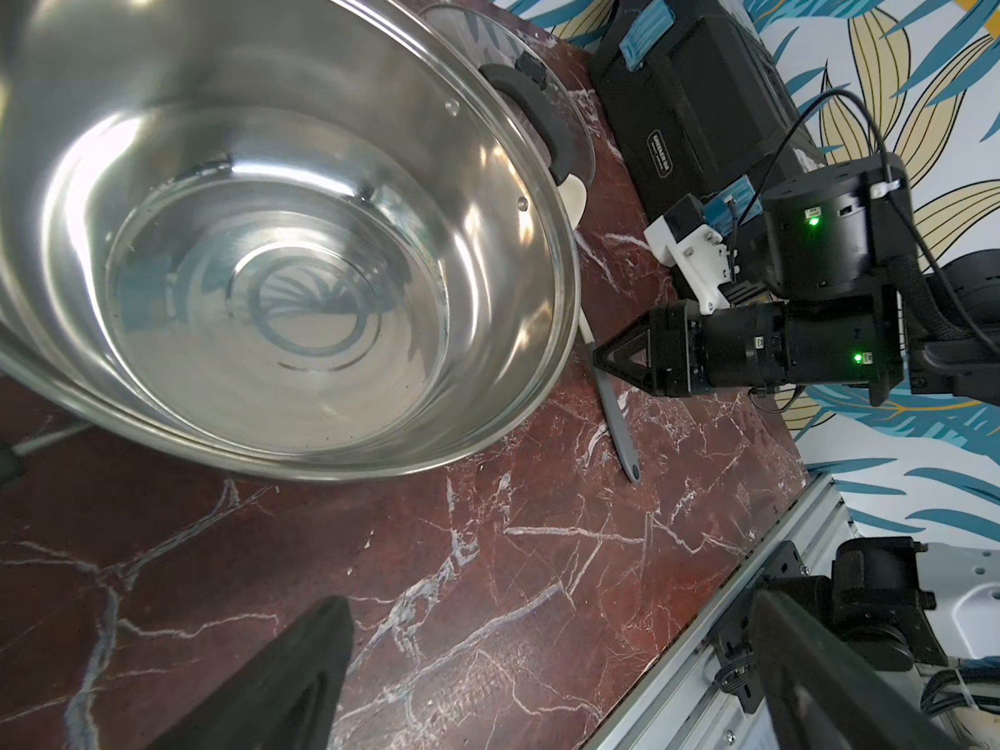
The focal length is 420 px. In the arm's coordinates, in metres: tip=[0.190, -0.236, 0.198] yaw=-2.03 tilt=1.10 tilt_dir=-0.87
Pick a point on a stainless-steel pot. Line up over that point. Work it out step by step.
Stainless-steel pot: pixel (262, 225)
Spot straight below the gripper: (335, 612)
Gap right in the image ≈ -0.091 m
Gap up in the image ≈ 0.205 m
Image right, in the arm's axes = (cos(yaw), sin(yaw)) = (cos(-2.03), sin(-2.03)) = (-0.443, -0.896)
Image up, in the arm's axes = (-sin(yaw), cos(yaw)) = (0.896, -0.443)
Move = gap right × image right + gap up × image up = -0.091 × (-0.443, -0.896) + 0.205 × (0.896, -0.443) = (0.224, -0.009) m
Goal = tip + move = (0.190, -0.236) + (0.224, -0.009) = (0.414, -0.245) m
Distance to move = √(0.224² + (-0.009)²) = 0.224 m
Lined up to begin with (within 0.02 m)? 0.224 ≥ 0.02, so no
